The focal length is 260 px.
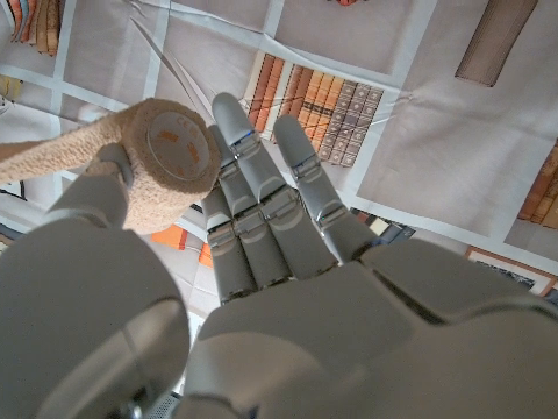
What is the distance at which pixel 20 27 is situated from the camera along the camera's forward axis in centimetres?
39.4

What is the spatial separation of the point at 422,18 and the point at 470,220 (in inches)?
10.42

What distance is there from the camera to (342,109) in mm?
400

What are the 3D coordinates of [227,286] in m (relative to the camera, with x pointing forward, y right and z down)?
(0.109, -0.023, 0.031)

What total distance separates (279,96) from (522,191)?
359 millimetres

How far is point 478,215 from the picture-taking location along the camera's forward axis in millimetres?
423

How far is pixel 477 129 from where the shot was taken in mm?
400

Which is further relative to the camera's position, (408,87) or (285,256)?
(408,87)

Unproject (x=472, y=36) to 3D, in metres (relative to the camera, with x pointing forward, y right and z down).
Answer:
(0.380, 0.242, -0.203)

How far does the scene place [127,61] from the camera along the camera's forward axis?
15.48 inches

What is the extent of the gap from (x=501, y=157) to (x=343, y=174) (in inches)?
8.02

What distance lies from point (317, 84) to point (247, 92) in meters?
0.10

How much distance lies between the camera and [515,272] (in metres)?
0.44

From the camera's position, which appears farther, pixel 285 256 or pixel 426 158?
pixel 426 158

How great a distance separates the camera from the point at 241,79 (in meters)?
0.39

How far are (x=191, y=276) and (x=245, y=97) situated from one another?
309 millimetres

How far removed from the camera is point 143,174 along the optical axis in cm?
10.1

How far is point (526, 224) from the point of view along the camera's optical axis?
0.42 meters

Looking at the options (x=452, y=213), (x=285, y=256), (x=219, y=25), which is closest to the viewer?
(x=285, y=256)

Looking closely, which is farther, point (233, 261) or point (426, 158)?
point (426, 158)

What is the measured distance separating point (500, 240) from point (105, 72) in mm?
650

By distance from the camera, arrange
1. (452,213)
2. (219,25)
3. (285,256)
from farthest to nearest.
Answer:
1. (452,213)
2. (219,25)
3. (285,256)

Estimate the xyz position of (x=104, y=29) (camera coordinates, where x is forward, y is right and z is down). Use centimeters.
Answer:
(38.2, -28.0, -26.4)
